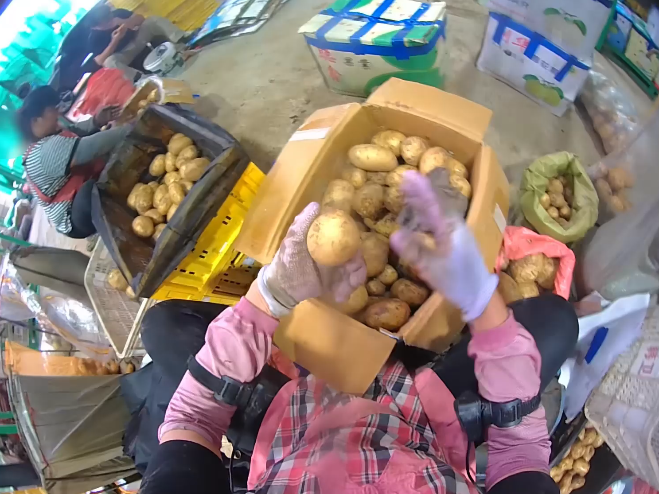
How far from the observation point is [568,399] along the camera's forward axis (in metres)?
0.44

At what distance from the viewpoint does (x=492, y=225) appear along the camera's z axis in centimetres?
47.2

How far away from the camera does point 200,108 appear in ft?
4.28

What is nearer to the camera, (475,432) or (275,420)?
(475,432)

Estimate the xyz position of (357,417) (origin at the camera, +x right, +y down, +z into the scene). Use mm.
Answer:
(43, 259, 356)

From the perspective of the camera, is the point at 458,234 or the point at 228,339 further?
the point at 228,339

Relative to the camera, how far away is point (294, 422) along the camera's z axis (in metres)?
0.39

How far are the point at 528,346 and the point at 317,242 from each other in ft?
0.88

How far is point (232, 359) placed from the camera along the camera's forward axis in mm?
310

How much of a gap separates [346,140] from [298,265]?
0.41m

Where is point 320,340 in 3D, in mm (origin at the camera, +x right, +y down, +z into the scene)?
(-17, 166, 465)

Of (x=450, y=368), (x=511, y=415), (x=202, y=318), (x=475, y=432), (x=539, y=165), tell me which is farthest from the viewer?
(x=539, y=165)

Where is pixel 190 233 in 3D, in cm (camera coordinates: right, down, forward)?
(-30.9, -3.5, 55.1)

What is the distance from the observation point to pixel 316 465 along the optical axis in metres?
0.22

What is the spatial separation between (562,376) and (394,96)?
829 millimetres

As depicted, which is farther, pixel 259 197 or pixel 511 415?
pixel 259 197

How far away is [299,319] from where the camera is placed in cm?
47.9

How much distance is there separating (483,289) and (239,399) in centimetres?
33.9

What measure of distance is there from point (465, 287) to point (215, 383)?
32.2 cm

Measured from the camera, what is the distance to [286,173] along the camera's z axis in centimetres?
59.0

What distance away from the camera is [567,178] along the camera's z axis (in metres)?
0.60

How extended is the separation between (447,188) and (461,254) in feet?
0.95

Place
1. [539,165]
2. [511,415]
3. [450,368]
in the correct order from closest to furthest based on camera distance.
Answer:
1. [511,415]
2. [450,368]
3. [539,165]
